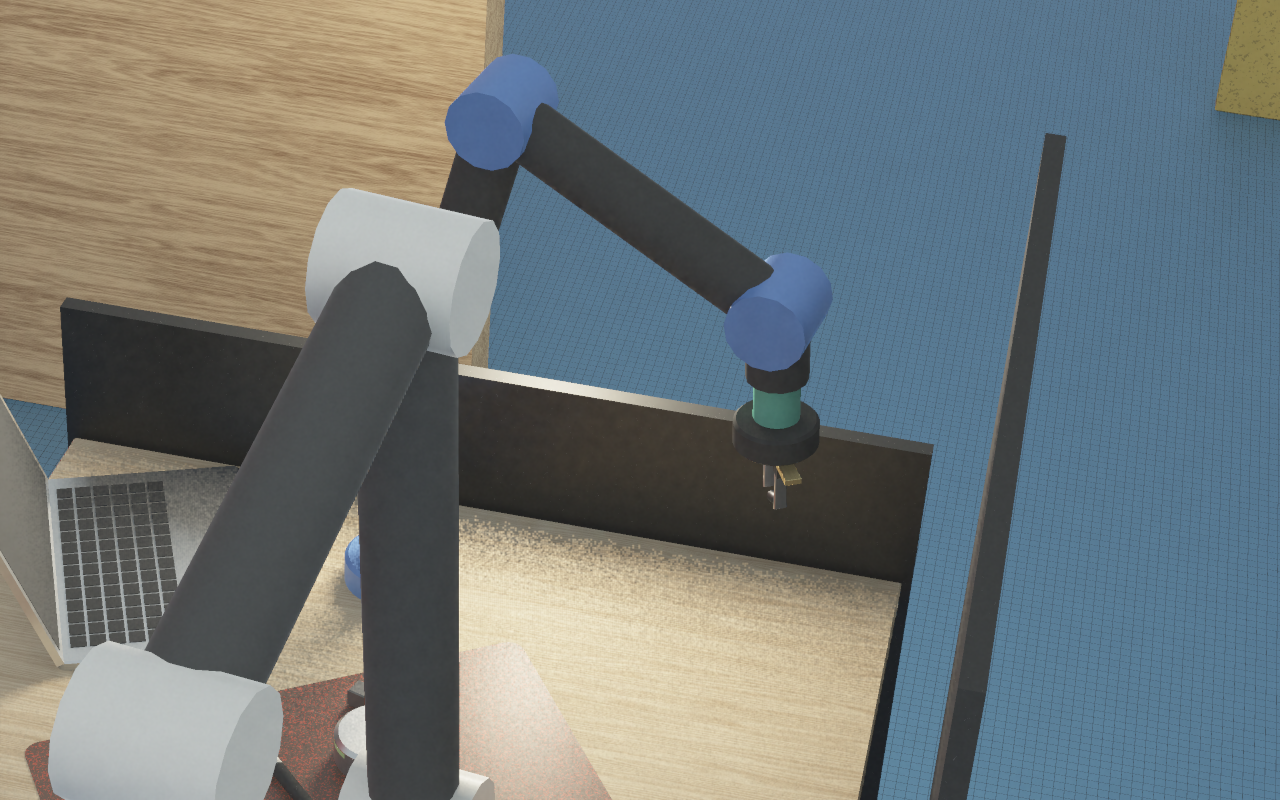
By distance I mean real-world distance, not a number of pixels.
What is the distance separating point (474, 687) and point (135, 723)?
1.06 m

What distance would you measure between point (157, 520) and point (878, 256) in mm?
2356

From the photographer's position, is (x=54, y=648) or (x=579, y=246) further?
(x=579, y=246)

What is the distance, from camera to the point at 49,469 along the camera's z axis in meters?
4.29

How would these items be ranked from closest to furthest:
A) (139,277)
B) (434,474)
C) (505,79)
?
(434,474) → (505,79) → (139,277)

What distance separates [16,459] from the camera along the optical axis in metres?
2.81

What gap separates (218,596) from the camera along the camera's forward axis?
1.74 metres

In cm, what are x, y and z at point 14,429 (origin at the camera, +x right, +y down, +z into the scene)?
(-64.8, 3.1, 285.0)

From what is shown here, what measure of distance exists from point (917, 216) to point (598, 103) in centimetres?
70.2

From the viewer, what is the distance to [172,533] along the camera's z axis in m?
2.86

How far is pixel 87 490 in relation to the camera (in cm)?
290.8

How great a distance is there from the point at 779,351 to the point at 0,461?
0.81 metres

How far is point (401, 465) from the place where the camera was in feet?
6.76

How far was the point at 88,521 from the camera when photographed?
2864mm

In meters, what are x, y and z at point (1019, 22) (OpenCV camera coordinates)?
(0.805, -0.800, 5.833)

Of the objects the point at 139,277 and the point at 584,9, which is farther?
the point at 584,9

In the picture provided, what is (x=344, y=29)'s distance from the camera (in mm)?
3944

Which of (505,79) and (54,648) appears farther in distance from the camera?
(54,648)

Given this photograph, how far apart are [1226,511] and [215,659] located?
2966 millimetres

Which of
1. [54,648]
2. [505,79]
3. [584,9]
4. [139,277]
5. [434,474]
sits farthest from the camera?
[584,9]

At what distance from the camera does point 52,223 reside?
4230mm

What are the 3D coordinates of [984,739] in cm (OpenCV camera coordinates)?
(49.1, 48.4, 392.1)

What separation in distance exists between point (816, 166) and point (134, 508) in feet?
8.49
